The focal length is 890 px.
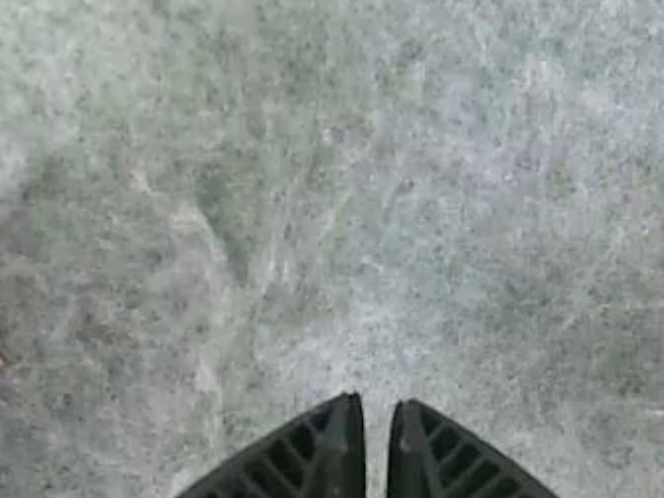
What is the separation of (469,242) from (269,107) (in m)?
0.045

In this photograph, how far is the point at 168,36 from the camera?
0.171 meters

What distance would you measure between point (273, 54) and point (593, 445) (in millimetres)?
97

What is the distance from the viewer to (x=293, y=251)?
0.170 m

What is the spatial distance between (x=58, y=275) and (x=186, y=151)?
3.3 cm

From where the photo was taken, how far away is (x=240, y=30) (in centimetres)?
17.1

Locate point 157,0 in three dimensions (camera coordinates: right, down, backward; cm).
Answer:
(-3.2, -4.6, -17.1)

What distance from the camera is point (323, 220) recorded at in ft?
0.559

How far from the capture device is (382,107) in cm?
17.0

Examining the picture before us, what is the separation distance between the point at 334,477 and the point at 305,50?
88 mm

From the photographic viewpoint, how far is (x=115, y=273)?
6.76 inches

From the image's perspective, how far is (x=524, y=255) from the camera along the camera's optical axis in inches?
6.69

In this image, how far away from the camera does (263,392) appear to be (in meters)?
0.171

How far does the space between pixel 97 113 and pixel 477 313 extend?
0.080m

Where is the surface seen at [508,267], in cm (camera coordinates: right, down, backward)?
(3.4, 0.4, -17.0)

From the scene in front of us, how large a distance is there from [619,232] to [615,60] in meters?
0.033

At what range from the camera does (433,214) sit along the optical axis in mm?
170

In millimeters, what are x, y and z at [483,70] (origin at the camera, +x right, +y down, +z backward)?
(29, -34, -170)
